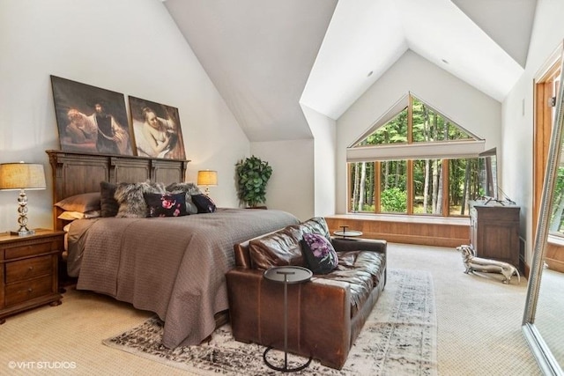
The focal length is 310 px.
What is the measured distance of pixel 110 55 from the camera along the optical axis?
13.4ft

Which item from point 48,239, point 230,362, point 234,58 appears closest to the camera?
point 230,362

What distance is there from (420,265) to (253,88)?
3932 mm

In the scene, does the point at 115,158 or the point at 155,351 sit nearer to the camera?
the point at 155,351

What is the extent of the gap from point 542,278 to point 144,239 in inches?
123

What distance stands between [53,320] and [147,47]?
147 inches

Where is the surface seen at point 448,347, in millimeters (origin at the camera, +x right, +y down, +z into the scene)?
(1165, 1118, 2201)

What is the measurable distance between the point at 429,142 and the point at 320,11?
3.62 m

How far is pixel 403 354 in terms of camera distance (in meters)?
2.10

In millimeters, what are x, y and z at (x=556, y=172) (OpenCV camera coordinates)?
(2027, -117, 2318)

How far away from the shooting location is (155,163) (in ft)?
15.0

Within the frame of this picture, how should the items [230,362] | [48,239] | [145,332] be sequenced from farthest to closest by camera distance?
[48,239]
[145,332]
[230,362]

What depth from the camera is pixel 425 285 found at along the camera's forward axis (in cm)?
348

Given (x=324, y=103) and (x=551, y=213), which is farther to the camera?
(x=324, y=103)

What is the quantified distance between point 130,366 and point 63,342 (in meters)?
0.70

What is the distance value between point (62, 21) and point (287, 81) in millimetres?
3065

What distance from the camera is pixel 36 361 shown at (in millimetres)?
2029

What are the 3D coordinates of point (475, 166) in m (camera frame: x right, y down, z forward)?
(3.72, -0.41, 6.04)

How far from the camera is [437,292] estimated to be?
3.29 metres

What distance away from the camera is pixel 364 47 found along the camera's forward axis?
5137 millimetres

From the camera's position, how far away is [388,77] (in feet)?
21.4

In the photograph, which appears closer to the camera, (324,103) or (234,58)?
(234,58)

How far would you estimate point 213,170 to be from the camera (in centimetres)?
583
